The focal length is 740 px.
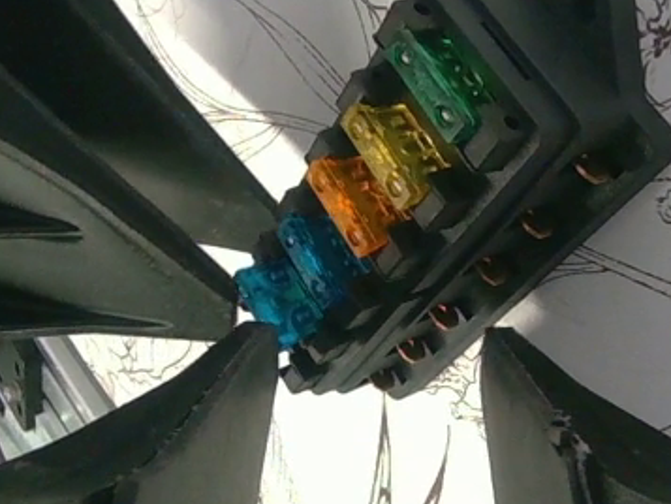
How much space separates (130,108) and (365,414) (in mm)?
100

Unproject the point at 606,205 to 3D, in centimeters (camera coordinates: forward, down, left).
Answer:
(11.6, -0.7, -4.4)

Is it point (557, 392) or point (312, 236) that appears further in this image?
point (312, 236)

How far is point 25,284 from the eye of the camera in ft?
0.50

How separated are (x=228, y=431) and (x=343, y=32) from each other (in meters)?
0.10

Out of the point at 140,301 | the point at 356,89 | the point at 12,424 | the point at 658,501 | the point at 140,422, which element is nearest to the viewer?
the point at 658,501

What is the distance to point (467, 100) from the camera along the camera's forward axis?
0.11 m

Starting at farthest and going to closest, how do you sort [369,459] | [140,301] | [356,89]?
[369,459] > [140,301] > [356,89]

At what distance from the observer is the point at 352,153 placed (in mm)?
132

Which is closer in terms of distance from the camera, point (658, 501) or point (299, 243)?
point (658, 501)

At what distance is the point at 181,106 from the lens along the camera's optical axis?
0.556 feet

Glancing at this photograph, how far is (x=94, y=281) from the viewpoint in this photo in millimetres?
149

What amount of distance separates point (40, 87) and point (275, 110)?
0.06 m

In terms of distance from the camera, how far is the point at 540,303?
0.15m

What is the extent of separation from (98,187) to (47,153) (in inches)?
0.41

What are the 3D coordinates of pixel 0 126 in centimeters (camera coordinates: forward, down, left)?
(12.8, -2.1, 5.6)

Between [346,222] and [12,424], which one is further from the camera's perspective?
[12,424]

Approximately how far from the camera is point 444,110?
0.363 ft

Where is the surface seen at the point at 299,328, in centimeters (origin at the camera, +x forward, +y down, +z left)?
(14.6, 1.5, 0.7)

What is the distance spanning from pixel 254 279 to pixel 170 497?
7.6cm

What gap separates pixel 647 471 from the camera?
0.07 meters

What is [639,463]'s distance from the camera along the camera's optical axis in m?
0.08

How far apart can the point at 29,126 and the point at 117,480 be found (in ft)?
0.27
